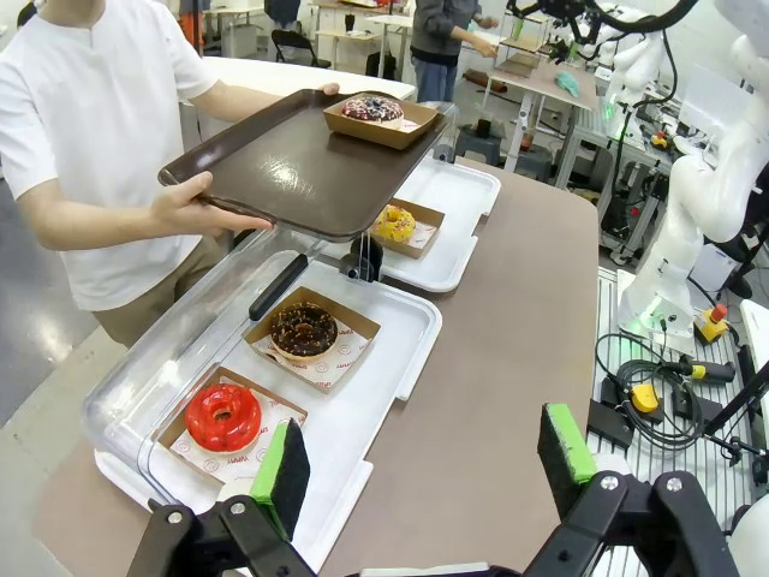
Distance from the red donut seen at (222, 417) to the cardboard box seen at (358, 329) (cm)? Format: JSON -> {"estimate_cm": 22.7}
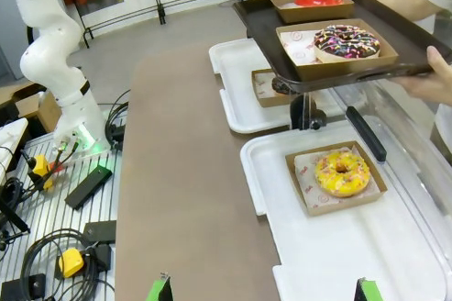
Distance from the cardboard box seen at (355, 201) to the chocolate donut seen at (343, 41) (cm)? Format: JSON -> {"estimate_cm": 25.5}
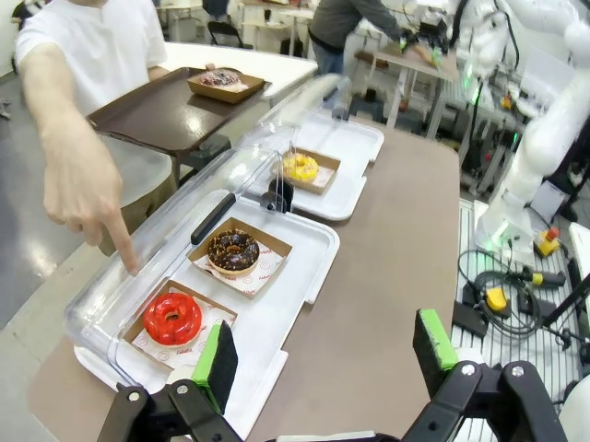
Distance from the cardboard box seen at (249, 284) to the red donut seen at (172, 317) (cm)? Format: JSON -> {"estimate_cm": 14.3}
